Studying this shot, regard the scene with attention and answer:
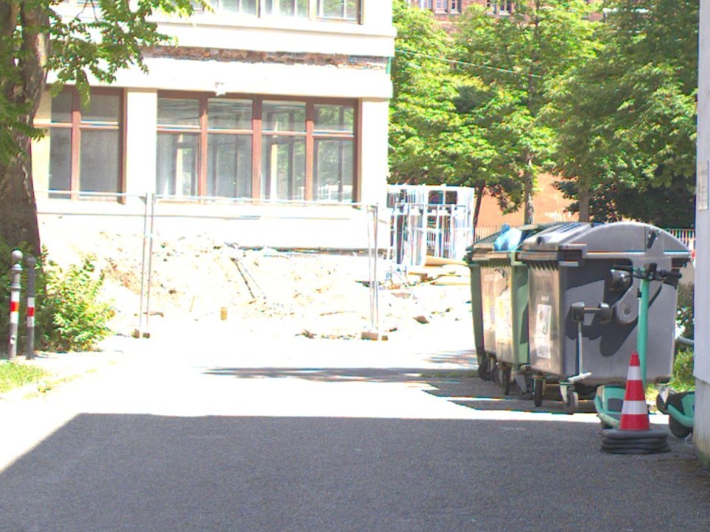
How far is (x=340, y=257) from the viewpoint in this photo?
46992 millimetres

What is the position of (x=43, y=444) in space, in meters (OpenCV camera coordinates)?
(-1.95, 1.12, 15.91)

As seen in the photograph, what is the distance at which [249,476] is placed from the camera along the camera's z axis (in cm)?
1413

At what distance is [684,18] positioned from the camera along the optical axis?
222ft

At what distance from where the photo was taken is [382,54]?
192 feet

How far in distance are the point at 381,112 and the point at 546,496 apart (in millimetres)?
45837

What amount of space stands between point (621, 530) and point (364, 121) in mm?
48764

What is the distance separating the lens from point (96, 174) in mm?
55523

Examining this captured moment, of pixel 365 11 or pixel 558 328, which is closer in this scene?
pixel 558 328

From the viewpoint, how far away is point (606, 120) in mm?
68489

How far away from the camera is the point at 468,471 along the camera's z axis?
47.9 ft

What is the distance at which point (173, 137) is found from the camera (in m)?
56.1

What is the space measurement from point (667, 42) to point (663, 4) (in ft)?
3.38

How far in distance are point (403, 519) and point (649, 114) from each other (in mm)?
55809

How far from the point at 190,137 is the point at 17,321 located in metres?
42.5

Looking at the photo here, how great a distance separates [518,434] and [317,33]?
4131cm

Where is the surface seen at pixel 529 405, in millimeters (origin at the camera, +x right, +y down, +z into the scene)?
(1366, 1089, 19770)

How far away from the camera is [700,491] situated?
44.7 feet

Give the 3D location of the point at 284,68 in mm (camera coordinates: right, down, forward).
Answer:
(-1593, -4441, 57333)
